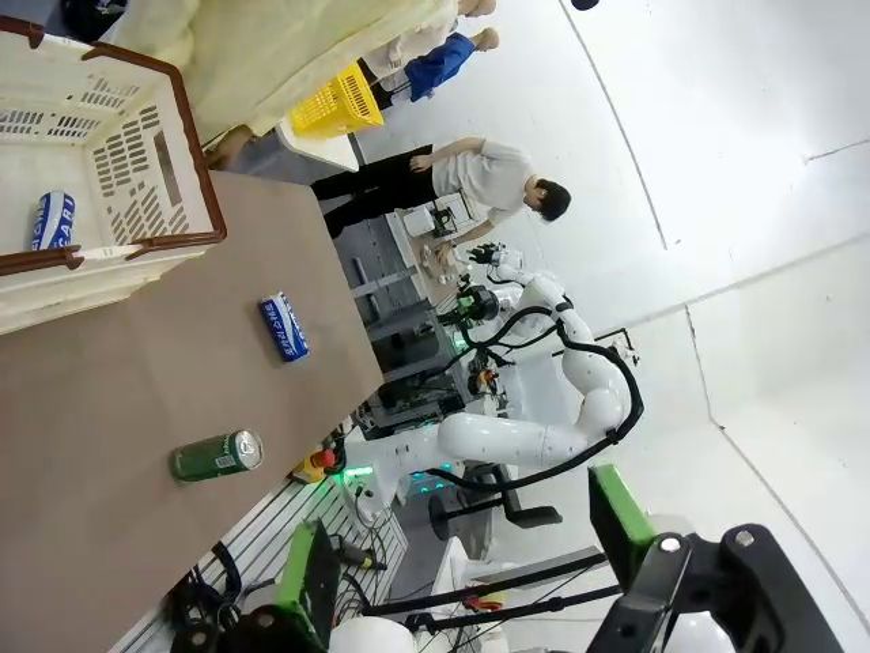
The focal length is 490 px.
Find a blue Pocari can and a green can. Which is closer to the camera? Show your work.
Blue Pocari can: pixel (276, 309), depth: about 102.3 cm
Green can: pixel (227, 455), depth: about 61.3 cm
Compare the depths: 61.3 < 102.3
Closer to the camera: green can
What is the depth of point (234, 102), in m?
0.828
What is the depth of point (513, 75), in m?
2.973
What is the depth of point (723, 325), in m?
3.029
